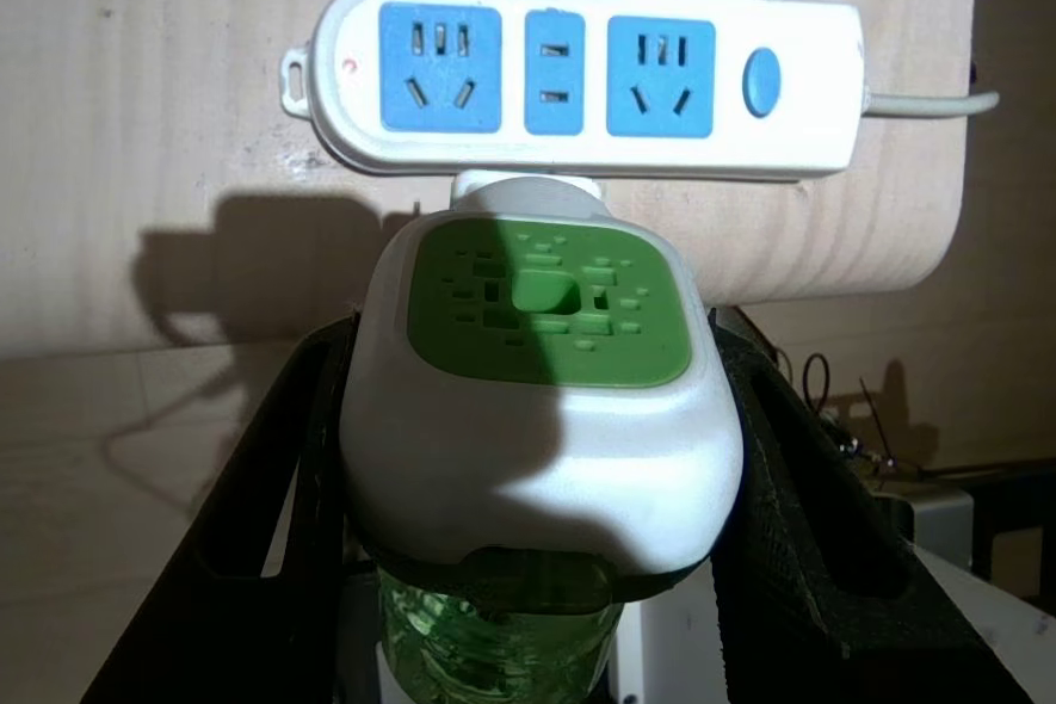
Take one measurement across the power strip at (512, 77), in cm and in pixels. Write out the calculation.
True size: about 18.3 cm
Edges: (280, 72), (864, 85)
Apparent size = sqrt((864 - 280)^2 + (85 - 72)^2) = 584 px
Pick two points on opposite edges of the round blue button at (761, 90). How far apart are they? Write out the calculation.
True size: about 2.0 cm
Edges: (761, 48), (761, 116)
Apparent size = 116 - 48 = 68 px
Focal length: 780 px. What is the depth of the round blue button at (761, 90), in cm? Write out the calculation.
Depth = focal length * true size / apparent size = 780 * 2.0 / 68 = 22.9 cm
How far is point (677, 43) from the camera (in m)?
0.231
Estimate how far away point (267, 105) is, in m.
0.240
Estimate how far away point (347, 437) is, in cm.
9.0
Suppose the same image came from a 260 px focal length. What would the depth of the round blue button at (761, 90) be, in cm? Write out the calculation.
Depth = focal length * true size / apparent size = 260 * 2.0 / 68 = 7.6 cm
